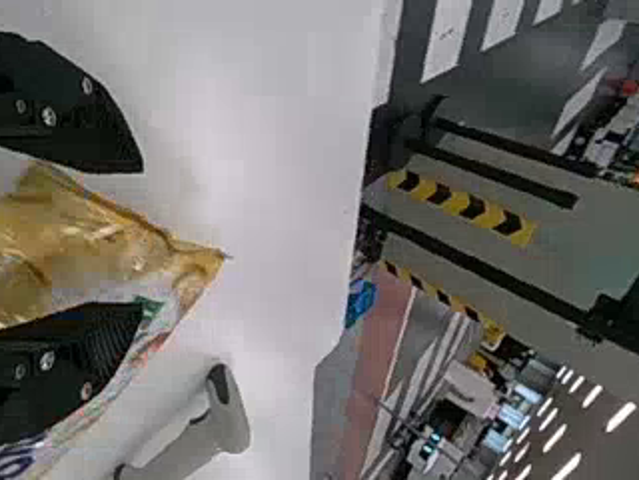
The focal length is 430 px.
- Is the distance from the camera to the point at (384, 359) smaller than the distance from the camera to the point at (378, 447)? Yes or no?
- Yes.
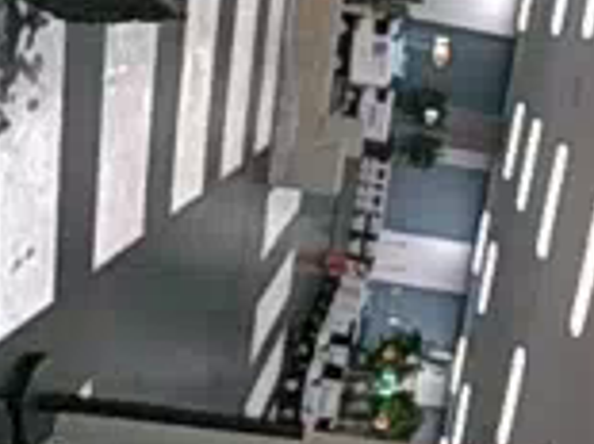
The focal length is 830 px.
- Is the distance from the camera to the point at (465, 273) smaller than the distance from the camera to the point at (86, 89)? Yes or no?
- No.
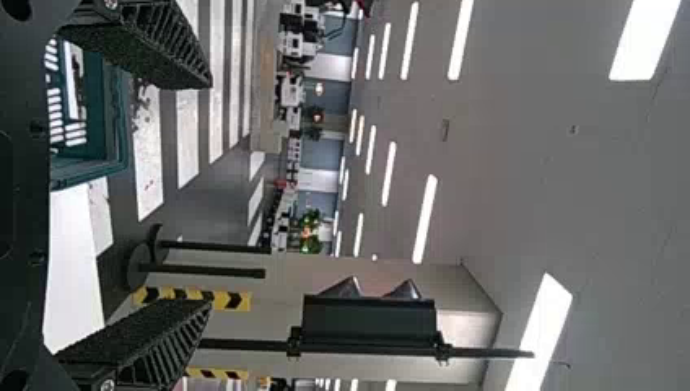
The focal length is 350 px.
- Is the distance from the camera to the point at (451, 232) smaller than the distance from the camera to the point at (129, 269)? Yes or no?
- No.
